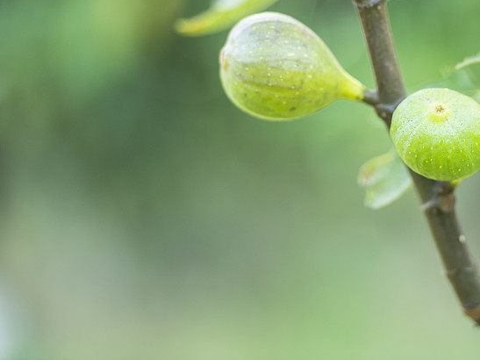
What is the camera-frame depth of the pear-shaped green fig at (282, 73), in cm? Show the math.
Opposite edges: (221, 86), (364, 86)
Real size across the line of sight ≈ 4.8 cm
Size in the image = 364 − 221 = 143 px
Focal length ≈ 3800 px
Depth = focal length × real size ÷ size in the image = 3800 × 4.8 ÷ 143 = 127.6 cm
